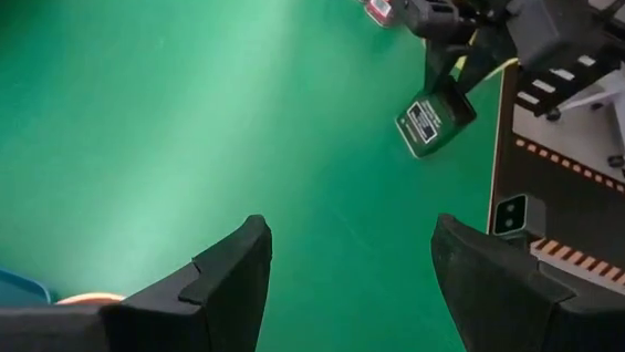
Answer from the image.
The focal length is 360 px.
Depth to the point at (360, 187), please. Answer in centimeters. 38.6 centimeters.
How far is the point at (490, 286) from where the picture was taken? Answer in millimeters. 74 millimeters.
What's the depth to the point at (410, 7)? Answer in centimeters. 26.6 centimeters.
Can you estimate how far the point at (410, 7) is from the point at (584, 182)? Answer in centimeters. 173.3 centimeters.
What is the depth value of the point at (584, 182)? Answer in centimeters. 156.3 centimeters.
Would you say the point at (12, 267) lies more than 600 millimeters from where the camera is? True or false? False.
